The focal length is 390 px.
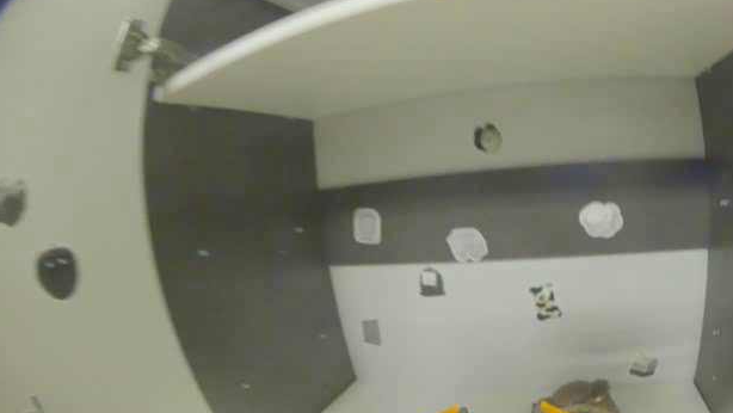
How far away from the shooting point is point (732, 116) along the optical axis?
8.79 inches

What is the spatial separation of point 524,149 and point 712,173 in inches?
8.64

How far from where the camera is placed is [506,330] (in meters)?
0.428

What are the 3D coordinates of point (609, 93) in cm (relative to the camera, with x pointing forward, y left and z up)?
(35.4, -25.9, 15.6)

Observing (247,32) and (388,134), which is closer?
(247,32)

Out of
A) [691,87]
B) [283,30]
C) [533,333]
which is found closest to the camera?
[283,30]

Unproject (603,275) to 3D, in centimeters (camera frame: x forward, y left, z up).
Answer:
(36.9, -26.7, -8.7)

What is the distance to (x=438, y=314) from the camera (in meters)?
0.470

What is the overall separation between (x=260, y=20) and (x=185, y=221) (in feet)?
0.891

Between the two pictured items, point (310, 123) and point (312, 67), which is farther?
point (310, 123)

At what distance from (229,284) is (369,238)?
0.202 m

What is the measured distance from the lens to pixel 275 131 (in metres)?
0.460

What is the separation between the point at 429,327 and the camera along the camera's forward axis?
18.79 inches

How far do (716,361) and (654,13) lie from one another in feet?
1.320

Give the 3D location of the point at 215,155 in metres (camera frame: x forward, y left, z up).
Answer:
(0.372, 0.158, 0.060)

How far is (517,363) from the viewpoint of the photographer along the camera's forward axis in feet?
1.388

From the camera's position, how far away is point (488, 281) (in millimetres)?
435

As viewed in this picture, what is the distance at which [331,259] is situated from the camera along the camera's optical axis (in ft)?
1.757

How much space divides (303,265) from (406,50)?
1.044 ft

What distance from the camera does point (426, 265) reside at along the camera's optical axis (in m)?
0.472

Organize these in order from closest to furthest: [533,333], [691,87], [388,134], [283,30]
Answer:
[283,30] → [691,87] → [533,333] → [388,134]

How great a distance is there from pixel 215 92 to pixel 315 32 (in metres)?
0.147

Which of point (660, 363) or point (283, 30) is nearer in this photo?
point (283, 30)
